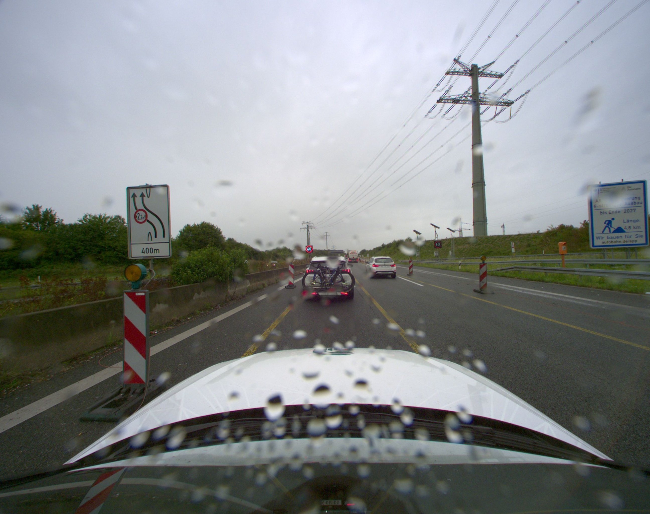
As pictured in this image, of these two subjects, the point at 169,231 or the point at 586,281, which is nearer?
the point at 169,231

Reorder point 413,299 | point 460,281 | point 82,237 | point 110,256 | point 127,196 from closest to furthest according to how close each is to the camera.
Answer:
point 127,196 → point 413,299 → point 460,281 → point 82,237 → point 110,256

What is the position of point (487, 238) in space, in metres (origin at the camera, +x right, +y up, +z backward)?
(39.01, 4.14, -60.19)

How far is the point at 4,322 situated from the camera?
314 cm

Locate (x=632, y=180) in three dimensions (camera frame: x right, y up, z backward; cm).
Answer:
(1938, 471, -1557)

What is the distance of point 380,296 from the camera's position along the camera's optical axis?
30.0ft

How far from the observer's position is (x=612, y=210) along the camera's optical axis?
15.9 metres

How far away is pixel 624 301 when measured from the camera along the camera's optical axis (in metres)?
7.42

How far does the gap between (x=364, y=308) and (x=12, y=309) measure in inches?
272

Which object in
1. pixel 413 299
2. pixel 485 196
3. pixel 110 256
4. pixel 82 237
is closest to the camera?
pixel 413 299

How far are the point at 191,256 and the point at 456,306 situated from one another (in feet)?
28.2

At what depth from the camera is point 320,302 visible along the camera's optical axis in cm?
745

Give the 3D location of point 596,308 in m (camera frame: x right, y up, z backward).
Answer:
(7.36, -1.43, -6.71)

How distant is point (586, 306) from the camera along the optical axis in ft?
22.6

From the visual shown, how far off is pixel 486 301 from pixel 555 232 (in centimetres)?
5876

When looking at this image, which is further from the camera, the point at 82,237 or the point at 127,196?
the point at 82,237

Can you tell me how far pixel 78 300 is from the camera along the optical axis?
4.69 m

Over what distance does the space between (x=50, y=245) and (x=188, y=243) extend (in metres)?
59.1

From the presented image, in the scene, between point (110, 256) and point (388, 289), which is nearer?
point (388, 289)

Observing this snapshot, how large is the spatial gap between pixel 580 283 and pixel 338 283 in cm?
1168

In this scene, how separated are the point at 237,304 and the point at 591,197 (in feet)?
74.3

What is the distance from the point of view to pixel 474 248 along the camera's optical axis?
59.5 metres

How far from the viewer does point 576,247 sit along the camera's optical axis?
145ft
